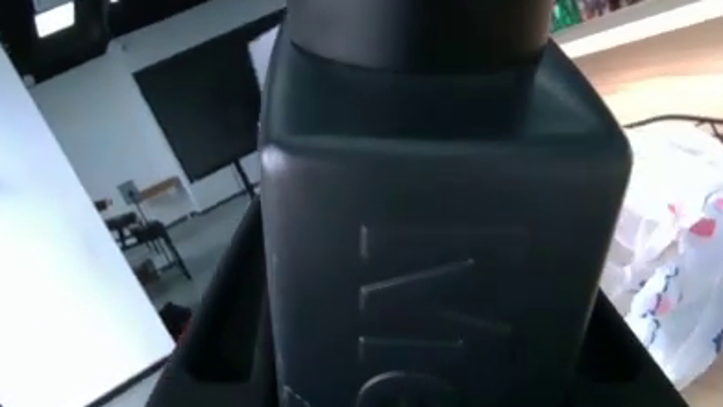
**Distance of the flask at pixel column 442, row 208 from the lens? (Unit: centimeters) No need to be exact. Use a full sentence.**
In this image, the depth of the flask at pixel column 442, row 208 is roughly 6 cm.

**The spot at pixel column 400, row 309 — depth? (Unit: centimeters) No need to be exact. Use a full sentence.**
Along the camera's viewing axis, the spot at pixel column 400, row 309 is 6 cm out.

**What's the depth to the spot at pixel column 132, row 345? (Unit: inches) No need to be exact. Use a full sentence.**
The spot at pixel column 132, row 345 lies at roughly 142 in from the camera.

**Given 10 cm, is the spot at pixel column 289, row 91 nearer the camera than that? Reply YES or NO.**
YES

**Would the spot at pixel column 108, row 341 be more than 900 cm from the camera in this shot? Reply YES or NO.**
NO

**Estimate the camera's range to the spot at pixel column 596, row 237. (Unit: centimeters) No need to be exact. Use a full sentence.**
Relative to the camera, the spot at pixel column 596, row 237 sits at a depth of 6 cm.

